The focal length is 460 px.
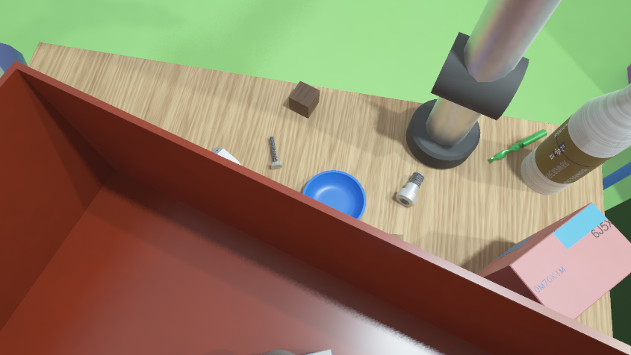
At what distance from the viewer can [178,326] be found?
0.51m

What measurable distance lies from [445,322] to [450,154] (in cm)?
20.1

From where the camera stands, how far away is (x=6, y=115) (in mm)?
391

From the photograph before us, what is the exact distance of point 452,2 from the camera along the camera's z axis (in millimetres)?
1672

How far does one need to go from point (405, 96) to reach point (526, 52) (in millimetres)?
472

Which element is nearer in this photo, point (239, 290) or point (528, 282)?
point (528, 282)

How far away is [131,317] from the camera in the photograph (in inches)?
20.29

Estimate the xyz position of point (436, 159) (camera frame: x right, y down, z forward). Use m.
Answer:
(0.149, -0.023, 0.570)

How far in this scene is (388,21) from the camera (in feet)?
5.36

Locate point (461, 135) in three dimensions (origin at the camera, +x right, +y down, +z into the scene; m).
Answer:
(0.173, -0.050, 0.548)

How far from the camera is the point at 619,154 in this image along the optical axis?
1.46m

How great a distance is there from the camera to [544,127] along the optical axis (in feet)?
2.05

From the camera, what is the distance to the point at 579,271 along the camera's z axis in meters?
0.39

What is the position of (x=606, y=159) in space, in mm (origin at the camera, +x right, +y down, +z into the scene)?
(307, -18, 488)

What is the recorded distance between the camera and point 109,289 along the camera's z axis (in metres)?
0.53

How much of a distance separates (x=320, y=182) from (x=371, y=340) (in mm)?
194

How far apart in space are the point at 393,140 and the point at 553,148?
18.8cm

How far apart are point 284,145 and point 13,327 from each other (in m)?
0.38

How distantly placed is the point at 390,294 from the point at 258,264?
159 millimetres
